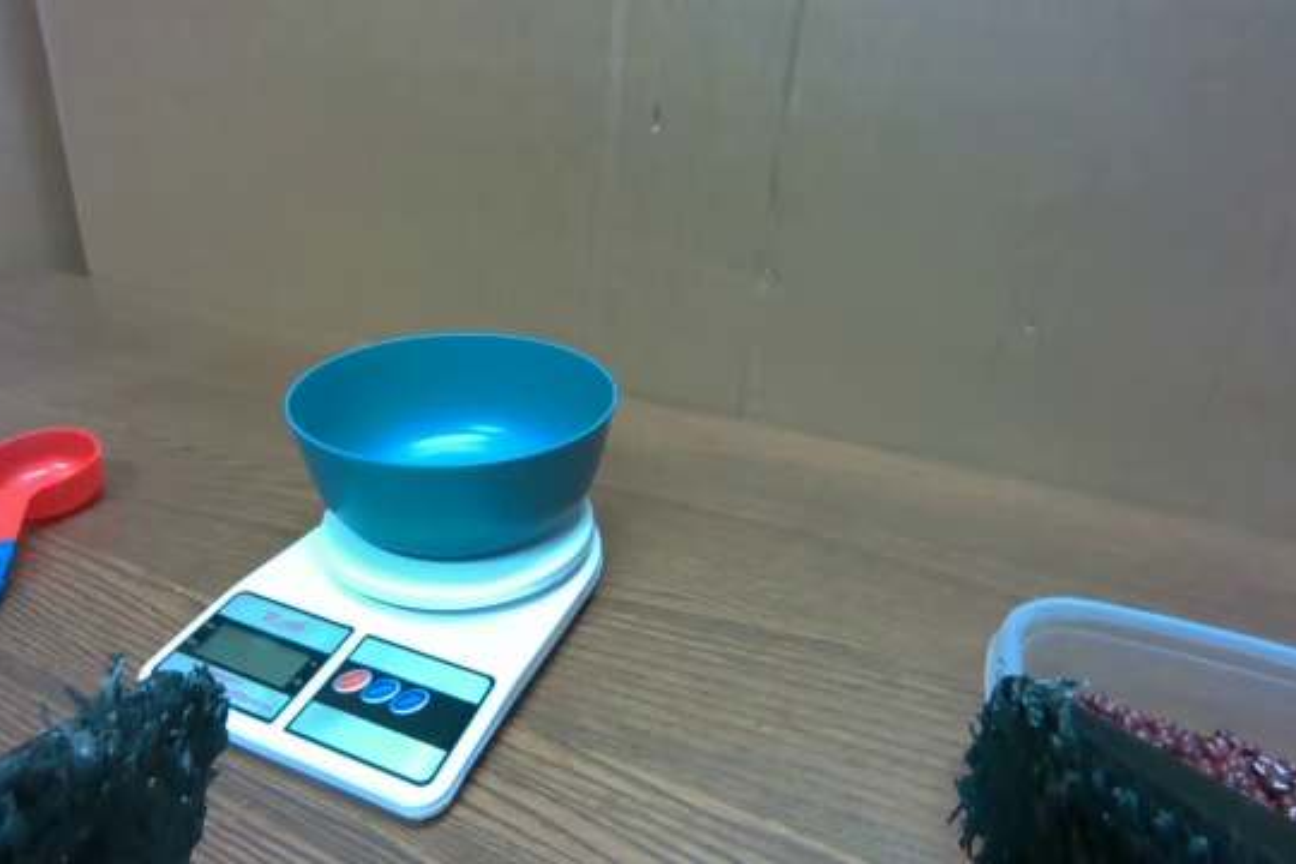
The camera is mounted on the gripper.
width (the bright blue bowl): 13.7 cm
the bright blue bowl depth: 47.8 cm
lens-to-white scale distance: 34.2 cm
